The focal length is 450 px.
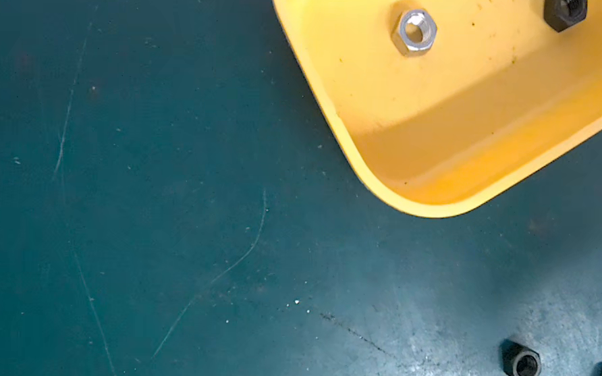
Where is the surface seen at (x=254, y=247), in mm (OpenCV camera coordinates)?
(-26, 33, 274)

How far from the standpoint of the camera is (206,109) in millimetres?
274

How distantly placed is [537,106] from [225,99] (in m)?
0.20

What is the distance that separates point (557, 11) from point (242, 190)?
0.23 metres

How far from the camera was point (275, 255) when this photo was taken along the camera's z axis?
27.4cm

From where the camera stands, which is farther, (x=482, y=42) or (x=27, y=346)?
(x=482, y=42)

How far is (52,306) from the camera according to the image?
0.27m

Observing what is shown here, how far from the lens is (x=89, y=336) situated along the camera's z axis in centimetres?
26.6

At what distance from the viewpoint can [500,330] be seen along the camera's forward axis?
0.28m

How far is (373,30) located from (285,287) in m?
0.16

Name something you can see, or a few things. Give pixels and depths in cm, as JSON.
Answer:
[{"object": "silver nut", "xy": [415, 31], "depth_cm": 28.0}]

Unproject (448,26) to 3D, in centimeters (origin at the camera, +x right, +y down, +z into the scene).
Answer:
(9.5, -9.6, 28.3)

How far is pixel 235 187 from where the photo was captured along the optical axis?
0.27 metres

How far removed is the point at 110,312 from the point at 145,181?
71mm

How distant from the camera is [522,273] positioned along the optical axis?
0.28m

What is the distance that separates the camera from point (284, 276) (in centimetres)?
27.4

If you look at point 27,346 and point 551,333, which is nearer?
point 27,346
